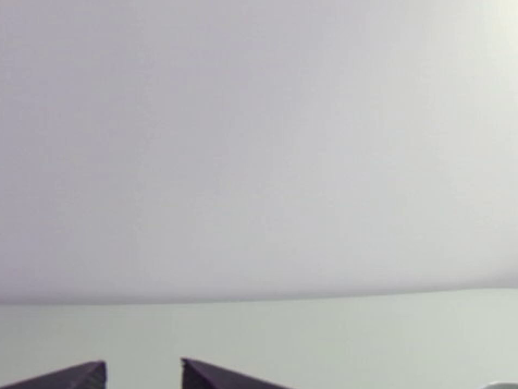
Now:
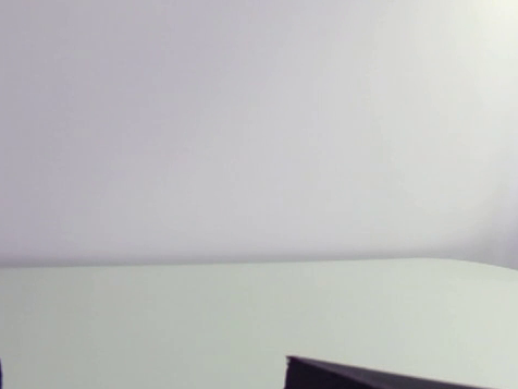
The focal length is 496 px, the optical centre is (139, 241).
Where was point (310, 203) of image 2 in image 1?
[361, 232]
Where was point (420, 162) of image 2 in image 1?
[465, 186]
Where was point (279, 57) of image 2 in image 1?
[318, 84]
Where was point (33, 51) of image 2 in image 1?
[80, 83]
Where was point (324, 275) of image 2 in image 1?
[380, 303]
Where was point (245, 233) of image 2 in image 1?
[297, 266]
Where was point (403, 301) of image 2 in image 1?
[462, 320]
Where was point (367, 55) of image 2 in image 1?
[403, 79]
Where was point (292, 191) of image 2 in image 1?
[341, 220]
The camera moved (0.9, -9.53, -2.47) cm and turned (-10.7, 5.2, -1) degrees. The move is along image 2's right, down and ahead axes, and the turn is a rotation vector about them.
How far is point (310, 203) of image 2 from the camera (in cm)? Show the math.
In image 1: (361, 232)
Lens distortion: too large to triangulate
Depth by eye ≈ 85.5 cm
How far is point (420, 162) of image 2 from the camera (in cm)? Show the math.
In image 1: (465, 186)
Lens distortion: too large to triangulate
Depth by eye ≈ 85.2 cm
